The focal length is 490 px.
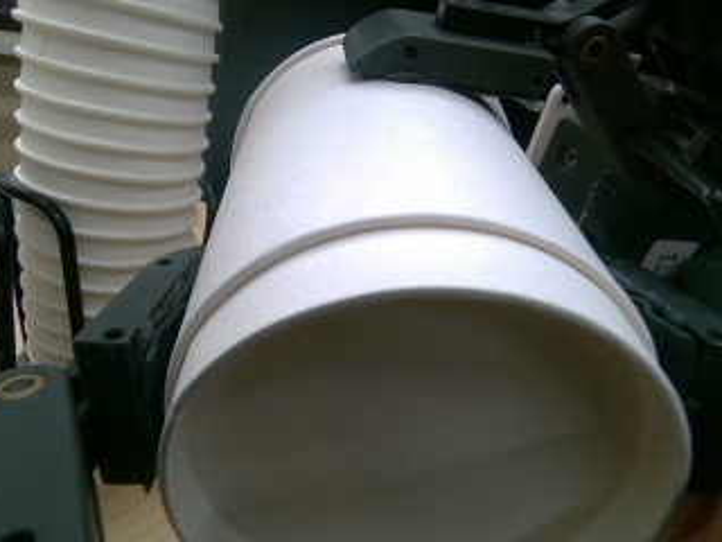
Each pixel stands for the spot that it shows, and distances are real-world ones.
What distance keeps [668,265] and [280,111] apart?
10.5cm

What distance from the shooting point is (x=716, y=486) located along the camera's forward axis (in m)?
0.077

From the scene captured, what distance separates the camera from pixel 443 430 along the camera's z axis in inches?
3.09

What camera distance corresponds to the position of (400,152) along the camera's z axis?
0.075 meters

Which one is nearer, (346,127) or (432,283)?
(432,283)

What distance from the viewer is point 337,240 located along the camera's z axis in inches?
2.44

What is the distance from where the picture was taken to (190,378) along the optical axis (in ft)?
0.196

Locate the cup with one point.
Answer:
[400,328]

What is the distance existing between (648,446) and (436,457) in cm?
3.2

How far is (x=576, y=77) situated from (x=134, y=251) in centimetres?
19.9

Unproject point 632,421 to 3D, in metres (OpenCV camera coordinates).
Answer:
(0.041, 0.023, 0.075)

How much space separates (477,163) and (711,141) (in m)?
0.078

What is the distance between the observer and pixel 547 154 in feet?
0.572

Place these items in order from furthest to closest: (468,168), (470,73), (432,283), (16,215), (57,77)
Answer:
(16,215) > (57,77) > (470,73) > (468,168) > (432,283)

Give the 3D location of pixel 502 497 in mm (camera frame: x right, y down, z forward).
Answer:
(24, 39, 85)

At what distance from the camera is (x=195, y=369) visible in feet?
0.196

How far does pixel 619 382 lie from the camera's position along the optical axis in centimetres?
7.2

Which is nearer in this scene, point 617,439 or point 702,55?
point 617,439
